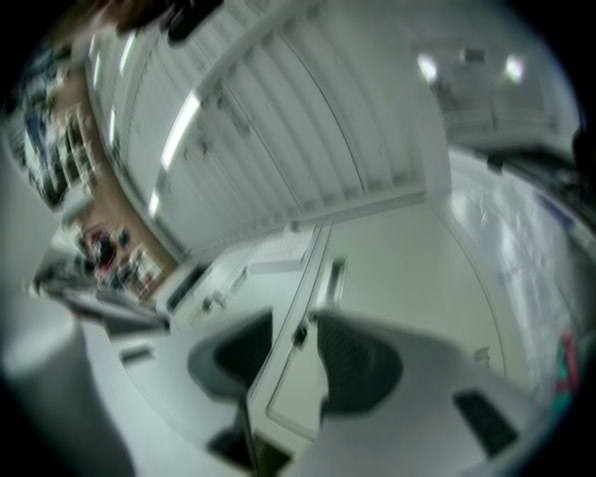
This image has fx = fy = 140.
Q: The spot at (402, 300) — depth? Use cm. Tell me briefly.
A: The camera is 15 centimetres from the spot at (402, 300).
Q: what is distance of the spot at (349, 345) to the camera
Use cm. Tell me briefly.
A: 6 centimetres.
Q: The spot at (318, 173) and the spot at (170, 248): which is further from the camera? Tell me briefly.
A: The spot at (170, 248) lies farther out.
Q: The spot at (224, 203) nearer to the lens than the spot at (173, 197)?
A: yes
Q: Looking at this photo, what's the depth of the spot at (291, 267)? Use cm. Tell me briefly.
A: The spot at (291, 267) sits about 33 centimetres away.
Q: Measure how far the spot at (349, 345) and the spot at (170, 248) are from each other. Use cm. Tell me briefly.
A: ~521 centimetres
